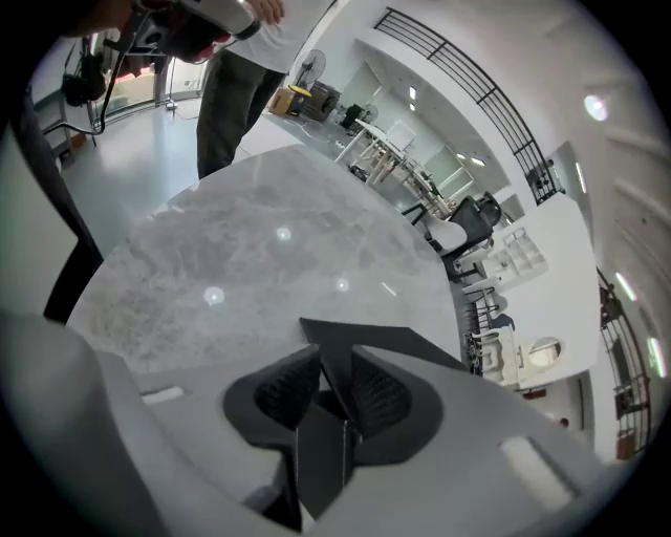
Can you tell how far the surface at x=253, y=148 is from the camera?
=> Roughly 1386 millimeters from the viewpoint.
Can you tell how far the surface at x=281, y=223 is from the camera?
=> Roughly 222 millimeters from the viewpoint.
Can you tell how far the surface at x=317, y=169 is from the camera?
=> Roughly 348 millimeters from the viewpoint.
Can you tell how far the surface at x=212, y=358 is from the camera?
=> Roughly 112 millimeters from the viewpoint.
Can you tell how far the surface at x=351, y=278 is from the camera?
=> Roughly 250 millimeters from the viewpoint.
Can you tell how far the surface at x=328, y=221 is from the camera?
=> Roughly 280 millimeters from the viewpoint.
